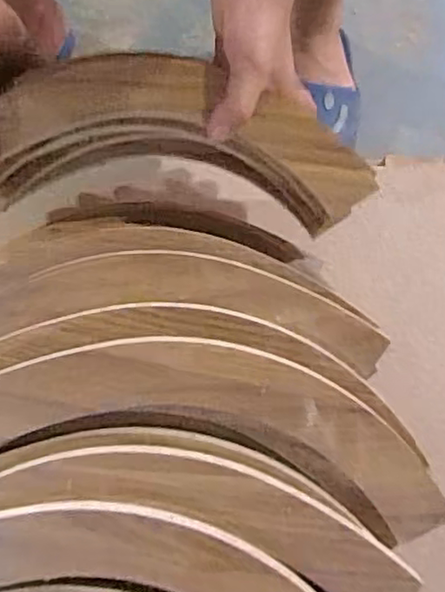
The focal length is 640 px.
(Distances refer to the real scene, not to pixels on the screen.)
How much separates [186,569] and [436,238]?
0.407 meters

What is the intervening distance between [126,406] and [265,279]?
0.430 feet

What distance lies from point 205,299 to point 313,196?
0.126m

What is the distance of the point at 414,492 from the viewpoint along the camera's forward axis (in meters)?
0.454

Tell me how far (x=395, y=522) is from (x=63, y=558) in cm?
22.3

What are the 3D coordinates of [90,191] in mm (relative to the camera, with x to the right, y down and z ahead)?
(-144, -115, 698)

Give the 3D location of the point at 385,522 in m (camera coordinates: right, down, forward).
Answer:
(0.112, 0.155, 0.459)

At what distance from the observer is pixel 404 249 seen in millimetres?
653

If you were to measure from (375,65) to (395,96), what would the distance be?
5.7cm

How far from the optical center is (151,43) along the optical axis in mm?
877

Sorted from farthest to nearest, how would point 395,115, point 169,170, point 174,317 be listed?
point 395,115
point 169,170
point 174,317

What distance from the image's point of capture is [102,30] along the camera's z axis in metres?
0.882

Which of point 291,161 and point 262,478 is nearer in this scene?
point 262,478

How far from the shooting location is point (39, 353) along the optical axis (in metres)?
0.458

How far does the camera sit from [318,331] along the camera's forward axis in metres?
0.473

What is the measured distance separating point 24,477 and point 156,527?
0.093 meters

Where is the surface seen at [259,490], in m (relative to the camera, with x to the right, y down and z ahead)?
(0.024, 0.127, 0.438)

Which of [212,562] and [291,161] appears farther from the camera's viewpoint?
[291,161]

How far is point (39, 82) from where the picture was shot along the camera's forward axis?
0.510 metres

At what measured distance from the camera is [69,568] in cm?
43.2

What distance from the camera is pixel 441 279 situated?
0.639 m

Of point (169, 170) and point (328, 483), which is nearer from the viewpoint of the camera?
point (328, 483)

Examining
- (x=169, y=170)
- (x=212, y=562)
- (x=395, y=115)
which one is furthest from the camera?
(x=395, y=115)
